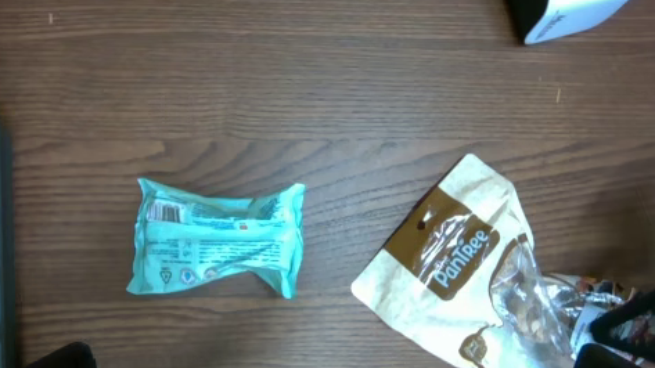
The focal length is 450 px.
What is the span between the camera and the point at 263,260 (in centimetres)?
32.0

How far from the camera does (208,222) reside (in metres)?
0.32

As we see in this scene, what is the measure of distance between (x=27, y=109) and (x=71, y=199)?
0.08 m

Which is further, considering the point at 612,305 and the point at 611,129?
the point at 611,129

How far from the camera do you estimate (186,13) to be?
37.0cm

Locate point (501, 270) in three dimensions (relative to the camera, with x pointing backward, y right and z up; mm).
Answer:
(-382, 150, -75)

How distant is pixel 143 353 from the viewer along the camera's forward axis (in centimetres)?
32.9

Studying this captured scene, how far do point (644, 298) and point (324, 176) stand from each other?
0.794ft

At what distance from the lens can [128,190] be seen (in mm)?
344

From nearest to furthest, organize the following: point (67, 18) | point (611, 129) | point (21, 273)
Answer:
point (21, 273) → point (67, 18) → point (611, 129)

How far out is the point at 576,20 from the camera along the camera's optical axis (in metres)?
0.39

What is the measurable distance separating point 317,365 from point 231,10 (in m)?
0.30

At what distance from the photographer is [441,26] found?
0.40 metres

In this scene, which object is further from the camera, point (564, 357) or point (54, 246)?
point (564, 357)

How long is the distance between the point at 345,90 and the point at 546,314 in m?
0.26

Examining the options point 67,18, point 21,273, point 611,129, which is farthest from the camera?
point 611,129

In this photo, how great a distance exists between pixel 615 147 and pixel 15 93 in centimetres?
50.9

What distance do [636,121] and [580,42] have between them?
91mm

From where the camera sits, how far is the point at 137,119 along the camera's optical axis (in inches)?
13.86

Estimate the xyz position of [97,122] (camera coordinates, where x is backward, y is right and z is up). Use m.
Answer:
(-0.347, -0.177, 0.047)

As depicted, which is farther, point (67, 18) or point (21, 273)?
point (67, 18)

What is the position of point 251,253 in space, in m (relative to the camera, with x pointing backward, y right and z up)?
(-0.319, -0.054, -0.050)

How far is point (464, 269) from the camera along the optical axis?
0.38 metres
